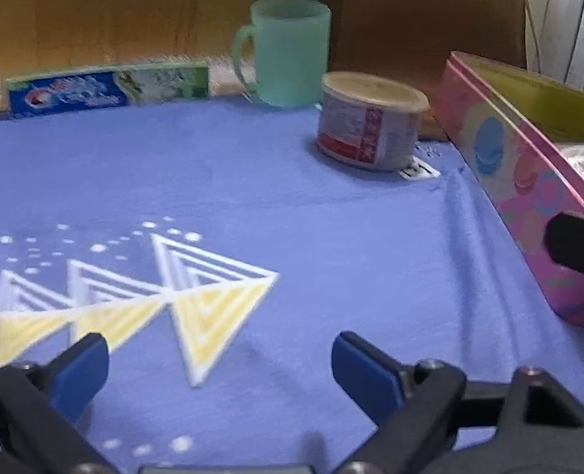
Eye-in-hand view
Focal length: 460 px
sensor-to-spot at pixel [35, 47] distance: 407 mm.
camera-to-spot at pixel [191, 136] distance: 353 mm.
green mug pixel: [289, 50]
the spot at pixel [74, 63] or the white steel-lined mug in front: Not in view.
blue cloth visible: Yes.
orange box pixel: Not in the image.
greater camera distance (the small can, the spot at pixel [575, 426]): The small can.
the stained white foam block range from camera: No stained white foam block in this image.
